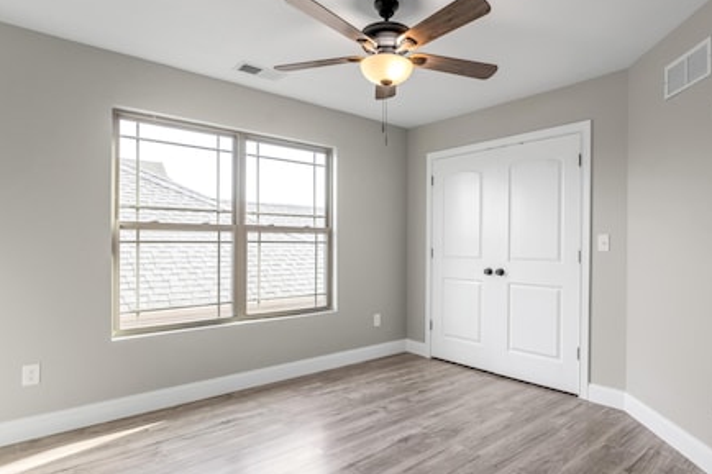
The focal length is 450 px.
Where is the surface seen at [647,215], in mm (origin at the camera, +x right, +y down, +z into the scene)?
(1983, -143, 2875)

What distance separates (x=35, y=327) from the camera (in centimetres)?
289

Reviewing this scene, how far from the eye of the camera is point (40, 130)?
2.93m

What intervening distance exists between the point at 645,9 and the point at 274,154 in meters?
2.95

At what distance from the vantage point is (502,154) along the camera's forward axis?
403cm

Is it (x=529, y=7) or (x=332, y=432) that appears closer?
(x=529, y=7)

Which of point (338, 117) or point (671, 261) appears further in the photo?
point (338, 117)

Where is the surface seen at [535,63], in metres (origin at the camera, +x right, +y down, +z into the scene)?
(1.29, -1.24, 3.11)

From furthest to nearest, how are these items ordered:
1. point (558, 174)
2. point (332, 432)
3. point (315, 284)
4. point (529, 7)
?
1. point (315, 284)
2. point (558, 174)
3. point (332, 432)
4. point (529, 7)

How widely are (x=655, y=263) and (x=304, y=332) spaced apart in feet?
9.41

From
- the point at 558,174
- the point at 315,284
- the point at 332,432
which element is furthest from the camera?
the point at 315,284

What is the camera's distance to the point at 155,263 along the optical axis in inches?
137

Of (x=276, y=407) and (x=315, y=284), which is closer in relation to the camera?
(x=276, y=407)

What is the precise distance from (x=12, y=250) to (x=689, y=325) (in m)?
4.00

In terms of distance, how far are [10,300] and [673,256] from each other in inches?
158

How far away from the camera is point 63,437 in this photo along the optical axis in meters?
2.90

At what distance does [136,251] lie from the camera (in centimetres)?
339

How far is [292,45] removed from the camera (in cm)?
296

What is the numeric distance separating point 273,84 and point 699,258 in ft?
10.6

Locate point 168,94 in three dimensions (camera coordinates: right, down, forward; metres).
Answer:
(-1.36, -1.04, 3.42)

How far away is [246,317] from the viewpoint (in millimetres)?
3866

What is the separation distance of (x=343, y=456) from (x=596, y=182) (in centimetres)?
269

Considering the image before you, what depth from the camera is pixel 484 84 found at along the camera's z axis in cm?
353
